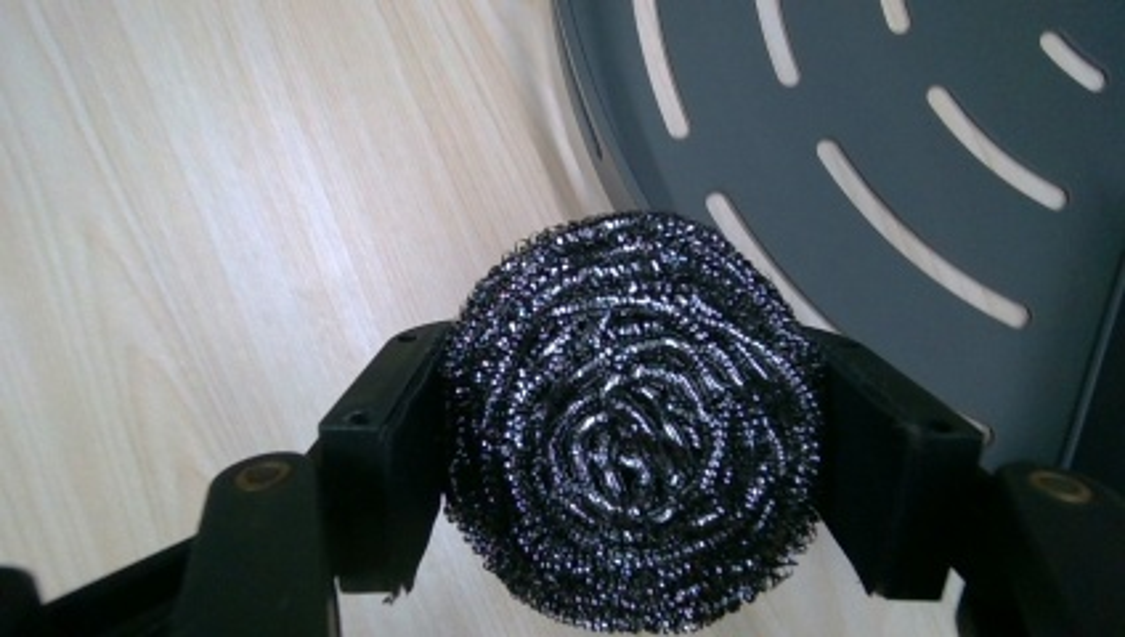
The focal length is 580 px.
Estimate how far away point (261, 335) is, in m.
0.190
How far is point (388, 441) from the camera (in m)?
0.063
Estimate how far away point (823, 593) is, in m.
0.183
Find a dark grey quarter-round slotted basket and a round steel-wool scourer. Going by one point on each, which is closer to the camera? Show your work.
Dark grey quarter-round slotted basket: at (860, 107), depth ≈ 18.8 cm
Round steel-wool scourer: at (630, 367), depth ≈ 6.6 cm
Depths: 6.6 < 18.8
Answer: round steel-wool scourer
